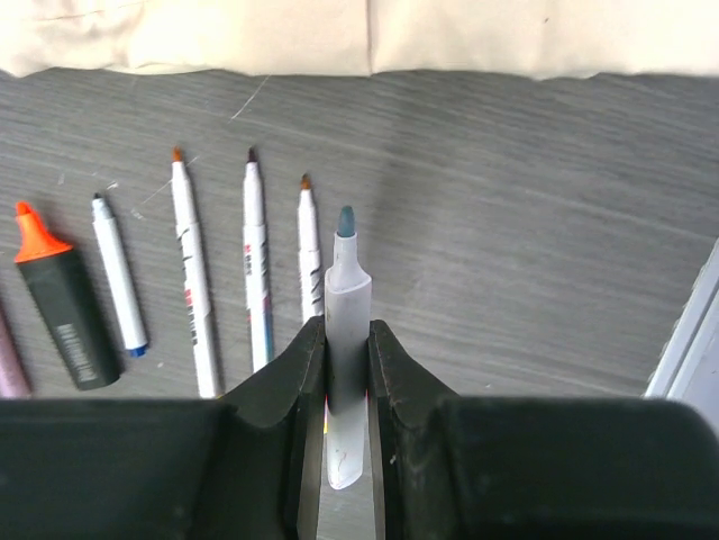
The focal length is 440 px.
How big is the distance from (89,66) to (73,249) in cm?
8.7

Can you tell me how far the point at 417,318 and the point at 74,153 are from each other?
188 millimetres

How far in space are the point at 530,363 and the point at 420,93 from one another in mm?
149

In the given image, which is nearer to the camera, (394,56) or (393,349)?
(393,349)

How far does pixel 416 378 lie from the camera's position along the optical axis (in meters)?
0.091

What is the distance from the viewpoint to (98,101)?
0.206 m

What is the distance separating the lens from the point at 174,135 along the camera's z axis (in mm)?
209

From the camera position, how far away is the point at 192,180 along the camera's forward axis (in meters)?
0.214

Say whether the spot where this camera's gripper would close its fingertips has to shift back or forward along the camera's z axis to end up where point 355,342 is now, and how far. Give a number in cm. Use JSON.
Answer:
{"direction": "back", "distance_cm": 2.7}

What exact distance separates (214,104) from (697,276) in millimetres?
253

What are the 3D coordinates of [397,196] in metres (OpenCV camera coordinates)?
(0.021, -0.038, 0.214)

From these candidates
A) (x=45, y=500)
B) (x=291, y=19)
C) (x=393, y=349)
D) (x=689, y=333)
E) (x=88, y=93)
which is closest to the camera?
(x=45, y=500)

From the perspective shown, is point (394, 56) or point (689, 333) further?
point (689, 333)

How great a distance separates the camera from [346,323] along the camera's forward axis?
118 millimetres

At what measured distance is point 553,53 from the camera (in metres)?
0.162

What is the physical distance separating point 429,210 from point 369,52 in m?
0.078

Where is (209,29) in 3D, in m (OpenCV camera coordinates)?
(-0.057, -0.097, 0.172)

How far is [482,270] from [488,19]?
0.366 feet

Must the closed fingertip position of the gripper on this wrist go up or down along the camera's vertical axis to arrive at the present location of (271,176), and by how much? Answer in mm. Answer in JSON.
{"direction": "up", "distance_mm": 65}

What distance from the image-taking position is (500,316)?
0.748 feet

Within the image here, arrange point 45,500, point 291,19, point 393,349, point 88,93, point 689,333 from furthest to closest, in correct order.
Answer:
1. point 689,333
2. point 88,93
3. point 291,19
4. point 393,349
5. point 45,500

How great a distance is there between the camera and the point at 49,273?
211mm

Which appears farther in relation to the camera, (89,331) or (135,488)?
(89,331)

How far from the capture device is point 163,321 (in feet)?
0.762

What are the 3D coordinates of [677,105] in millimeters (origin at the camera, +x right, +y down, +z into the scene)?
(149, -78, 201)

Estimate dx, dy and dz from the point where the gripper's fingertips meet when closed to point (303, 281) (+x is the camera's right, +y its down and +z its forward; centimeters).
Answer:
(-2.2, -1.4, 6.9)

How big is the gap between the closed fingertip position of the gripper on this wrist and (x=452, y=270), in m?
0.092
